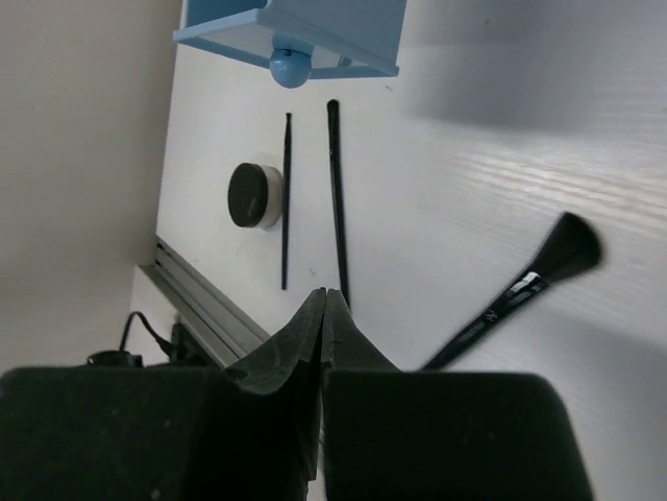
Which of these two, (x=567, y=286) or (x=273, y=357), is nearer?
(x=273, y=357)

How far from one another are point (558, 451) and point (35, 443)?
1.54 inches

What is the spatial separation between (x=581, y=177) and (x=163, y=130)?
632 millimetres

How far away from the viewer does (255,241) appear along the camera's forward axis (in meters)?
0.426

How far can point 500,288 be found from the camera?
231mm

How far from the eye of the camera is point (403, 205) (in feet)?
0.931

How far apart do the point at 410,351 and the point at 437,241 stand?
0.077 metres

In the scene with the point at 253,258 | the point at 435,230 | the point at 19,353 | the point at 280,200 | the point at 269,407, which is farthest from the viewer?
the point at 19,353

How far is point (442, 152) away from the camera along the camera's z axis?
0.262 metres

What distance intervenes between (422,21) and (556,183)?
0.481ft

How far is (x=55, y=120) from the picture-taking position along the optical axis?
22.43 inches

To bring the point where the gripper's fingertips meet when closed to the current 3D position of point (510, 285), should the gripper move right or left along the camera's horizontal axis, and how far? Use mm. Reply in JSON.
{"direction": "right", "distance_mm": 99}

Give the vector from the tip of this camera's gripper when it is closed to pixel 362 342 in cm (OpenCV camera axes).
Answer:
(1.0, 0.3, -5.5)

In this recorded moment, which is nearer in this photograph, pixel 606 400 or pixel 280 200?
pixel 606 400

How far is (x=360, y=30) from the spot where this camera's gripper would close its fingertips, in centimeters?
10.8

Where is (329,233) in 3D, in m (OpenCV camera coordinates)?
(-0.011, -0.012, 0.341)

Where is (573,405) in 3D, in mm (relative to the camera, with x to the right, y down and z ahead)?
(116, 79, 203)

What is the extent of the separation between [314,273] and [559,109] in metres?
0.220

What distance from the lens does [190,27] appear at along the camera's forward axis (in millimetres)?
174

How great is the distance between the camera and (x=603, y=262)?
0.194 meters

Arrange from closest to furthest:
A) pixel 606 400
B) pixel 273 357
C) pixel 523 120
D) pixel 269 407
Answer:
1. pixel 269 407
2. pixel 273 357
3. pixel 606 400
4. pixel 523 120

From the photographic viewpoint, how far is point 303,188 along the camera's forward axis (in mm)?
367

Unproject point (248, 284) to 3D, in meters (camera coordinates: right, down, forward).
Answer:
(-0.101, 0.039, 0.437)

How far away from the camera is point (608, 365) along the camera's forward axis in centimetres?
19.2

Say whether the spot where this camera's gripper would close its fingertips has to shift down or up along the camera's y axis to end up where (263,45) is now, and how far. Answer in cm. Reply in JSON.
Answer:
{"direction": "up", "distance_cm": 10.4}

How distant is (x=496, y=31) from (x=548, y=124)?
0.067 metres
